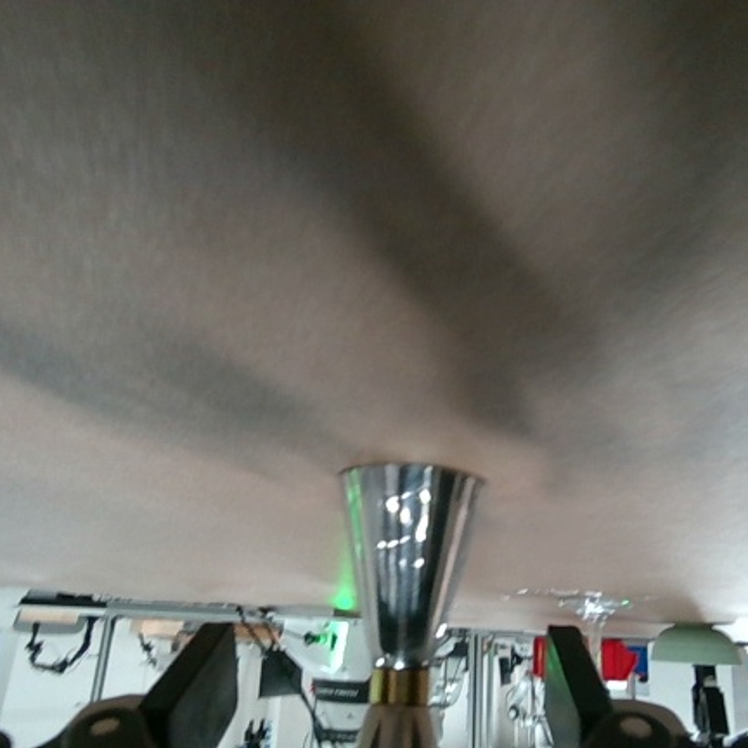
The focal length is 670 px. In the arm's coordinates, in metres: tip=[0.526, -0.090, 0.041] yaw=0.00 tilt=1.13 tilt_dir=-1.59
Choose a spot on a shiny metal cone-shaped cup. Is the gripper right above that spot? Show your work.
Shiny metal cone-shaped cup: pixel (409, 509)
Going straight down, the gripper lands at: (389, 676)
Offset right in the image ~ 0.004 m
Offset up in the image ~ 0.011 m
Image right, in the arm's axes = (cos(yaw), sin(yaw)) = (cos(0.00), sin(0.00)) = (1.000, 0.000)
Image up, in the arm's axes = (-sin(yaw), cos(yaw)) = (0.000, 1.000)
Move = offset right * image right + offset up * image up = 0.004 * (1.000, 0.000) + 0.011 * (0.000, 1.000) = (0.004, 0.011) m
Target = tip + move = (0.526, -0.090) + (0.004, 0.011) = (0.530, -0.079) m
Distance to move = sqrt(0.004**2 + 0.011**2) = 0.012 m
Lined up (within 0.02 m)? 0.012 < 0.02, so yes
